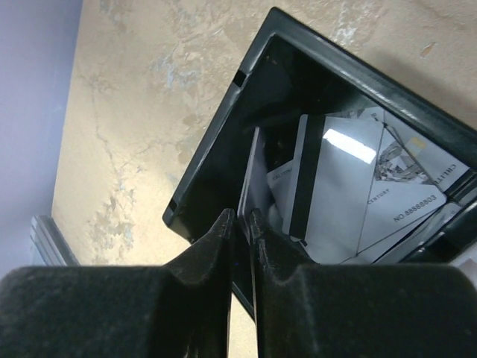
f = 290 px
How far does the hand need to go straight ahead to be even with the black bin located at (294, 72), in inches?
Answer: 2.3 in or so.
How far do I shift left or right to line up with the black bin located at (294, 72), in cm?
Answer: 2.8 cm to the right or so.
